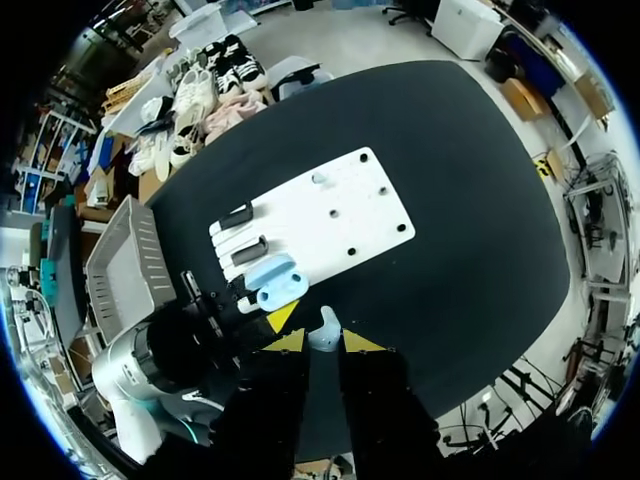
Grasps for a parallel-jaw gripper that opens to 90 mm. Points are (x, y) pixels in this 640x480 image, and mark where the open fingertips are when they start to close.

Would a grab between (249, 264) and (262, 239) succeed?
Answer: No

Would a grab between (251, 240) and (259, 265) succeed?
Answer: Yes

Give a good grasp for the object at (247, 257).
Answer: [[249, 240], [260, 265]]

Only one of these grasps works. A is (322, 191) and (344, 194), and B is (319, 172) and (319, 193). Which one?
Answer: B

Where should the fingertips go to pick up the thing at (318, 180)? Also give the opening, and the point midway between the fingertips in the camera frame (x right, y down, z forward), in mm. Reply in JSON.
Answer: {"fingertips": [[319, 171], [321, 193]], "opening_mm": 35, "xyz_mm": [-6, -101, 299]}

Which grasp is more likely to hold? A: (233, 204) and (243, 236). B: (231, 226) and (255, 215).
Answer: A

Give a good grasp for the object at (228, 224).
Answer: [[238, 207], [245, 230]]

